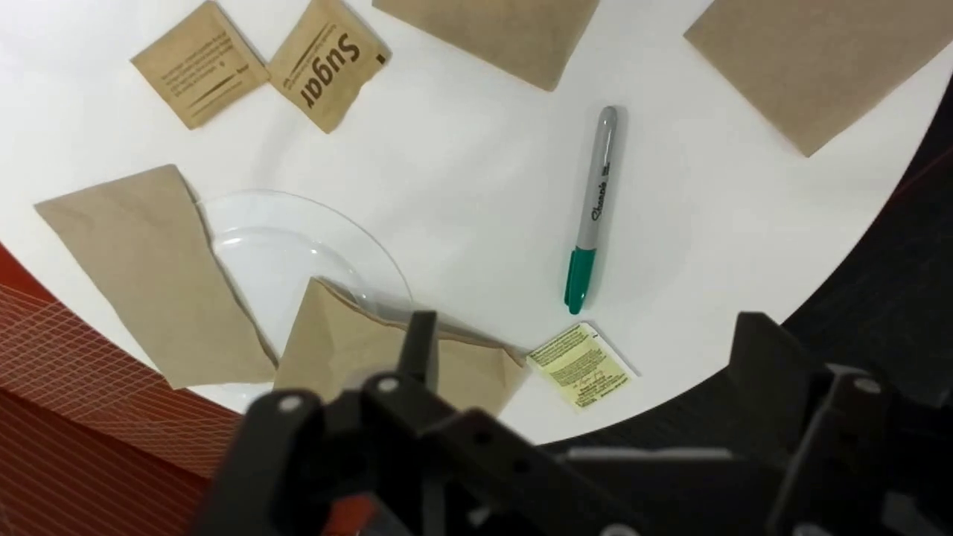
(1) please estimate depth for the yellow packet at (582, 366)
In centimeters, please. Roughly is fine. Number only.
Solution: 39
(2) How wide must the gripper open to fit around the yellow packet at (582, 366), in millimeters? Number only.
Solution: 52
